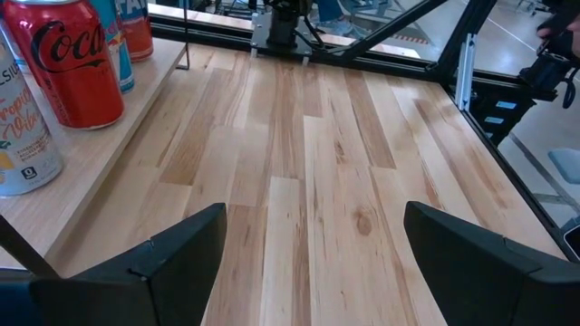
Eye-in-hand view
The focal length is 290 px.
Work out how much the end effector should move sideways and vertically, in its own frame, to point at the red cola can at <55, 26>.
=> left: 0.199 m / up: 0.080 m
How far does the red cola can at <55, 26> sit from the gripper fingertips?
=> 0.266 m
